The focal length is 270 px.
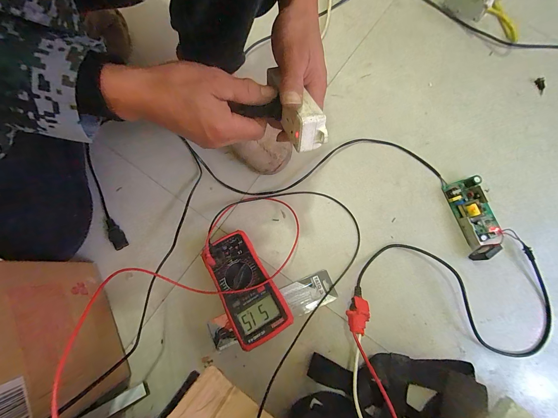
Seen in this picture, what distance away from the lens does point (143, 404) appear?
442 millimetres

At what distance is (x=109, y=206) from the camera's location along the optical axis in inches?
20.10

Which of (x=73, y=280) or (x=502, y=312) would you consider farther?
(x=502, y=312)

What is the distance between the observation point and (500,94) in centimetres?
59.3

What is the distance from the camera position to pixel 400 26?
2.022 feet

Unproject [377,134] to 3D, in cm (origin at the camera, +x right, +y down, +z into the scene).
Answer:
(20.8, -15.8, 56.2)

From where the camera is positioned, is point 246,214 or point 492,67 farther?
point 492,67

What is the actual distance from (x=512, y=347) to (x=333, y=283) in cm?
33.6

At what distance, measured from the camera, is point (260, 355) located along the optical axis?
1.506 feet

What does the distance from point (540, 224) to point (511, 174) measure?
112 mm

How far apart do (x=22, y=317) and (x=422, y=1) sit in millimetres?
940

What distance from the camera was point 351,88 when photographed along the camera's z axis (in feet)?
1.891

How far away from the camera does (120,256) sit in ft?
1.600

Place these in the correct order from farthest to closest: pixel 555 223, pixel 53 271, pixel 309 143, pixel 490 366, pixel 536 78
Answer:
pixel 536 78 > pixel 555 223 > pixel 490 366 > pixel 53 271 > pixel 309 143

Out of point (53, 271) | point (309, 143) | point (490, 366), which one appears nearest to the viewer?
point (309, 143)

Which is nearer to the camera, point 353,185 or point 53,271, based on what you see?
point 53,271

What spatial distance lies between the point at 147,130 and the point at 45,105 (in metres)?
0.308

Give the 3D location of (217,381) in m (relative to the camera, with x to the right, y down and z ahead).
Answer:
(-0.070, 0.196, 0.301)

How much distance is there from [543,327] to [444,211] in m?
0.264

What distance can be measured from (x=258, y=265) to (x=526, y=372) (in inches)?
20.03

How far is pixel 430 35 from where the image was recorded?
0.609 m

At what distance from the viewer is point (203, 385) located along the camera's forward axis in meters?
0.294

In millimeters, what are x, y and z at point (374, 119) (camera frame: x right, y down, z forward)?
(205, -191, 568)
